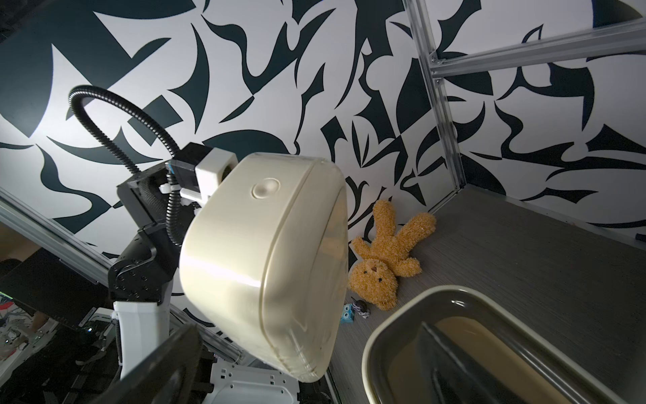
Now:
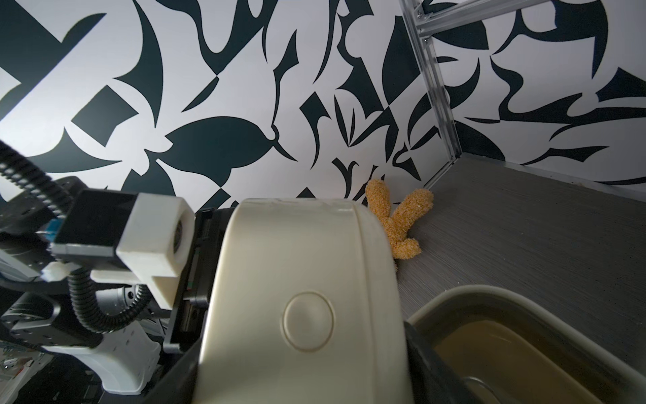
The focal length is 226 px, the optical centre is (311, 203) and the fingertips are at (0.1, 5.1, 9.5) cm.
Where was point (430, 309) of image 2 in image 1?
[414, 304]
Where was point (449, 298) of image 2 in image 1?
[430, 294]
